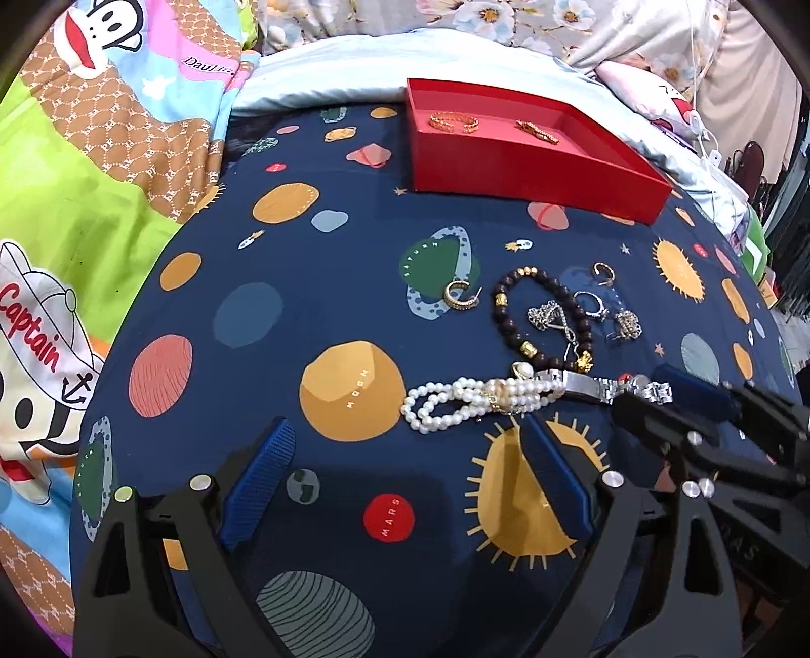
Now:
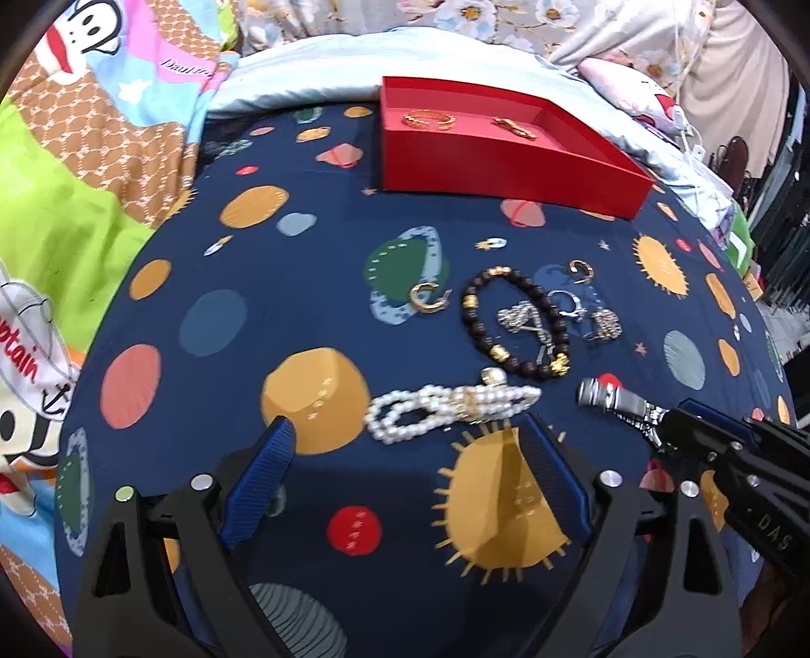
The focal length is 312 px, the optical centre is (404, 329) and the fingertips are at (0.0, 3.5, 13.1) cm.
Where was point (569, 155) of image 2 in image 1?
[591, 160]
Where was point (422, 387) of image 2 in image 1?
[456, 379]
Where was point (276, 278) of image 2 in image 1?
[310, 273]
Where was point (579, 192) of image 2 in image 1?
[601, 196]
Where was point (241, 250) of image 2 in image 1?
[273, 245]
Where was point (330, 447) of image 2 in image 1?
[368, 435]
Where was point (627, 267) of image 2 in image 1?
[647, 270]
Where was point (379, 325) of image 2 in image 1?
[415, 320]
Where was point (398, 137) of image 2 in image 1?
[431, 140]
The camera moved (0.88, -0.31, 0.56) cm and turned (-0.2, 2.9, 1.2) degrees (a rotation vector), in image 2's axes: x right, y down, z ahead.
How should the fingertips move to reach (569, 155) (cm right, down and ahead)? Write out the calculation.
In image 1: (591, 160)
Lens distortion: too large to triangulate
Depth: about 17.9 cm
Right of the camera: about 12.1 cm
Down from the camera: about -12.7 cm
Offset = (right, down, depth) - fingertips = (12.1, -12.7, 17.9) - (0.0, 3.5, 13.1) = (12.1, -16.2, 4.8) cm
Would the fingertips close on that exact spot? no
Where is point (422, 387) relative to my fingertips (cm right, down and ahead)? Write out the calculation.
In image 1: (456, 379)
Lens distortion: small
Without the rotation = (456, 379) rotated by (0.2, -2.9, -1.2) degrees = (441, 377)
Shift in x = 441 - 422 = 19 px
Pixels from centre = 441 - 404 = 37 px
Depth = (focal length * move right - pixels from centre * move ahead) / shift = (312 * 0.88 - 37 * 0.56) / 19 = (274.56 - 20.72) / 19 = 253.84 / 19 = 13.4 cm
Right of the camera = (x - centre x) * depth / focal length = (422 - 404) * 13.4 / 312 = 0.8 cm
Down from the camera = (y - centre y) * depth / focal length = (387 - 329) * 13.4 / 312 = 2.5 cm
Offset = (right, down, depth) - fingertips = (0.8, 2.5, 13.4) - (0.0, 3.5, 13.1) = (0.8, -1.0, 0.3) cm
Would the fingertips close on that exact spot? maybe
